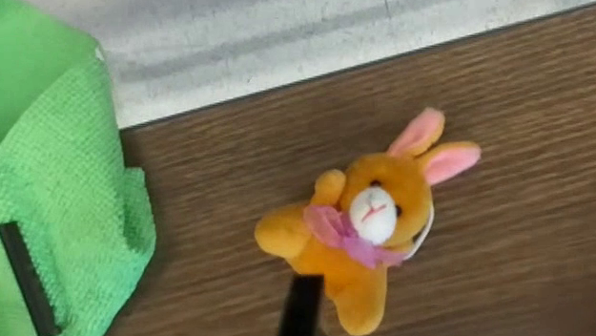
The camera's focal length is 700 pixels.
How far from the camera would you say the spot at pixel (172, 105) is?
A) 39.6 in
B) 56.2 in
A)
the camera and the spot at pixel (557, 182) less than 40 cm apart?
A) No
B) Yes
B)
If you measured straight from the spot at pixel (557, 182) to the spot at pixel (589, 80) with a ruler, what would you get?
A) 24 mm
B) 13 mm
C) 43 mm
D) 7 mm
C)
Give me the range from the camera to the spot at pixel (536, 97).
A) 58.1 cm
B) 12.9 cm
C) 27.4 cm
C)
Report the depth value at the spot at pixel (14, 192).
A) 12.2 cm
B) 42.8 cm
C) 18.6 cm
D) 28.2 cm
D)
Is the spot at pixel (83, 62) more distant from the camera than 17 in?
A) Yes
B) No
B)
